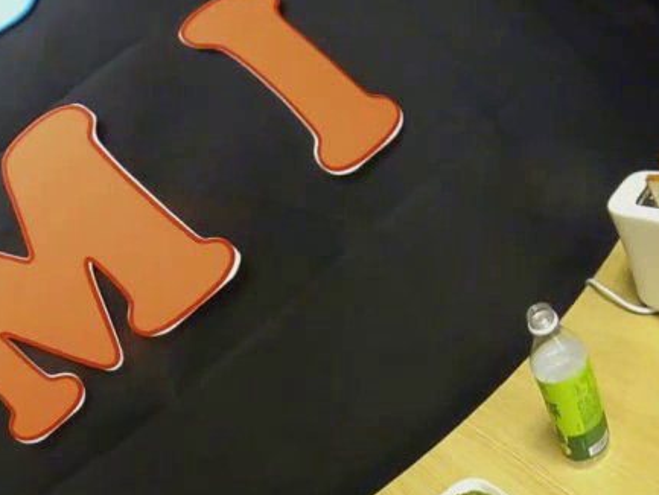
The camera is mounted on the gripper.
Report the depth value at pixel [492, 494]. Answer: 50 centimetres
depth from camera for pixel [81, 200] Answer: 50 centimetres
Which of pixel [155, 185] and pixel [340, 215] is at the front, depth-wise? Answer: pixel [155, 185]
